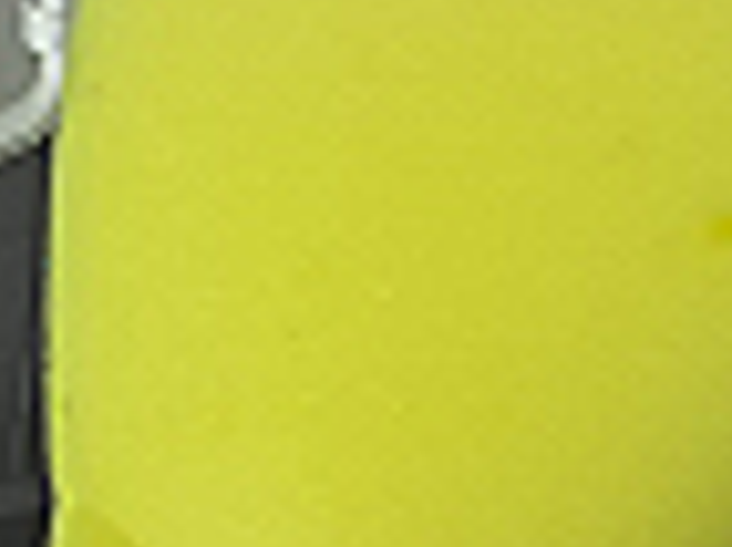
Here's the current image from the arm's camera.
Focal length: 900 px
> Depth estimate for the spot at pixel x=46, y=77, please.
0.390 m.
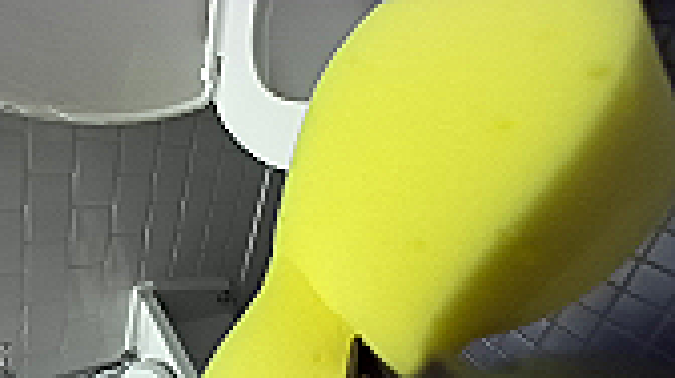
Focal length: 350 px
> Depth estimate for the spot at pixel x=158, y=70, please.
0.505 m.
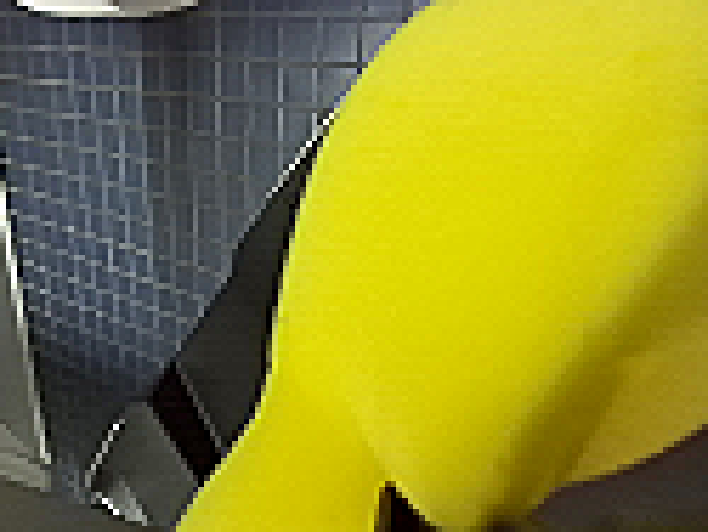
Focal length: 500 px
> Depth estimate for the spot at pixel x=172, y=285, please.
0.805 m.
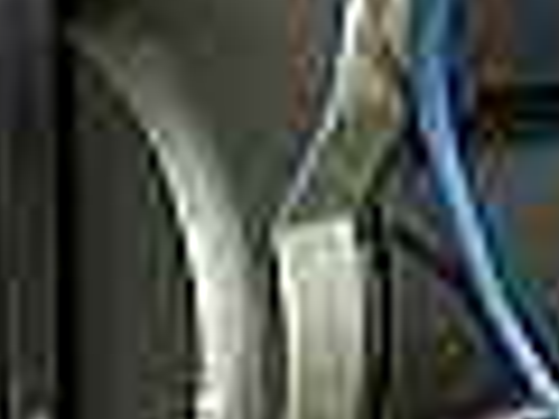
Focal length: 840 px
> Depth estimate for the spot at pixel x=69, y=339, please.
0.176 m.
